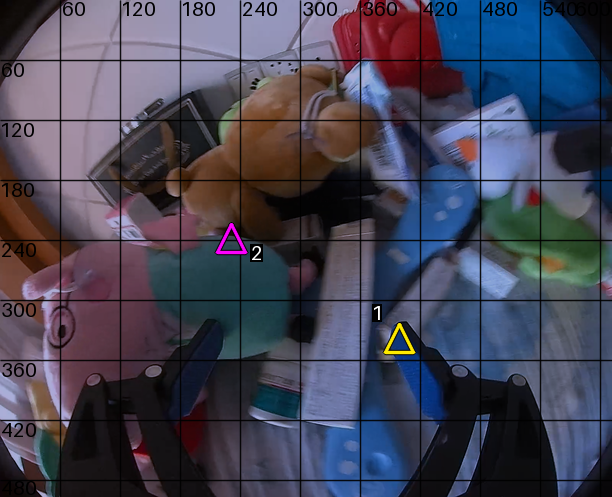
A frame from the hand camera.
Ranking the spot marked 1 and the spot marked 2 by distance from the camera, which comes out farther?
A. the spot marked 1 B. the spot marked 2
B
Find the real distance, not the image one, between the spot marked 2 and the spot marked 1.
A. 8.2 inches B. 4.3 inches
B
